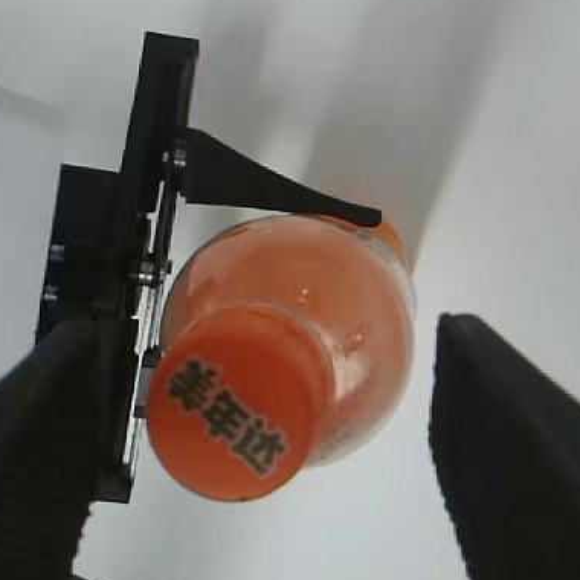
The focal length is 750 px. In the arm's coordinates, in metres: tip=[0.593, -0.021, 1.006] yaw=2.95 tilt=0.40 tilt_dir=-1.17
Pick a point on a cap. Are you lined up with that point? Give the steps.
Cap: pixel (240, 405)
Where the gripper would land: (267, 376)
Offset right in the picture ≈ -0.003 m
Offset up in the picture ≈ -0.004 m
Picture right, in the arm's axes = (cos(yaw), sin(yaw)) = (cos(2.95), sin(2.95)) = (-0.982, 0.190)
Picture up, in the arm's axes = (-sin(yaw), cos(yaw)) = (-0.190, -0.982)
Move = offset right × picture right + offset up × picture up = -0.003 × (-0.982, 0.190) + (-0.004) × (-0.190, -0.982) = (0.004, 0.003) m
New position = tip + move = (0.593, -0.021) + (0.004, 0.003) = (0.597, -0.018) m
Length of the move = √(0.004² + 0.003²) = 0.005 m
Lined up (within 0.02 m)? 0.005 < 0.02, so yes
